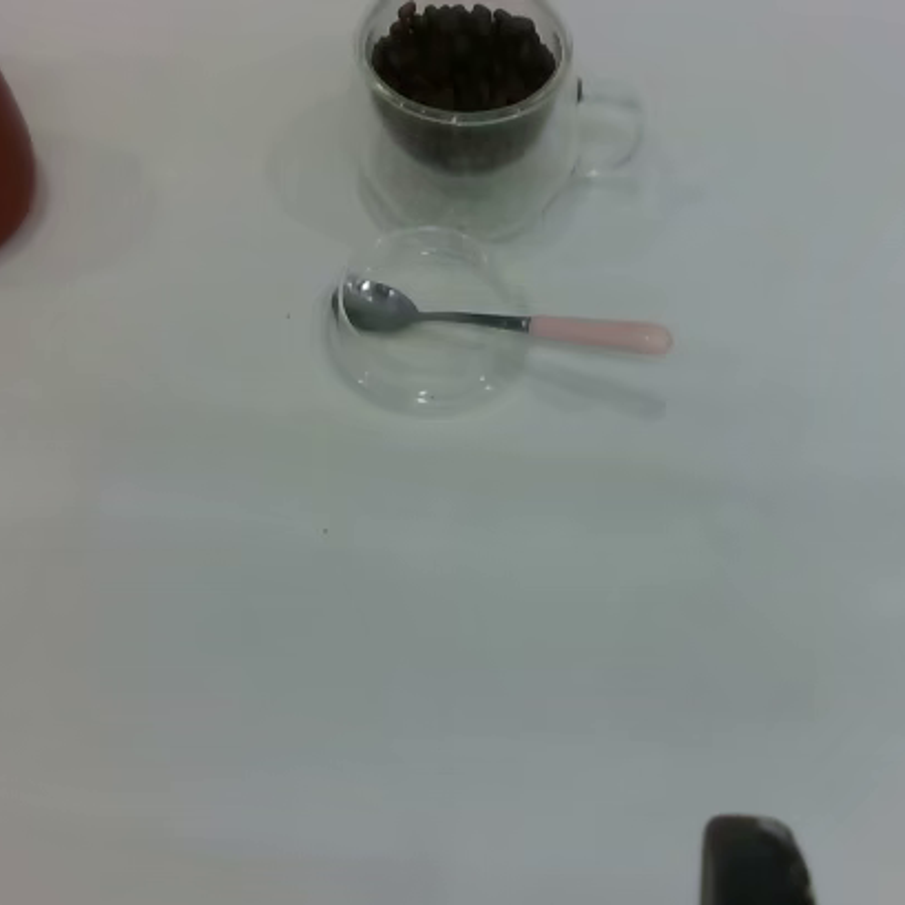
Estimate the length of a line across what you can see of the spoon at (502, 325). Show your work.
Real size ≈ 14.4 cm
Edges: (341, 300), (665, 352)
Apparent size = √((665 − 341)² + (352 − 300)²) = 328 px
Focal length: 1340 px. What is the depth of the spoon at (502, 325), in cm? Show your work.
Depth = focal length × real size / apparent size = 1340 × 14.4 / 328 = 58.8 cm
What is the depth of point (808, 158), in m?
0.65
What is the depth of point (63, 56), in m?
0.67
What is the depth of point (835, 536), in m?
0.55
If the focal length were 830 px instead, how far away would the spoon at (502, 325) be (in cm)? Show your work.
Depth = focal length × real size / apparent size = 830 × 14.4 / 328 = 36.4 cm
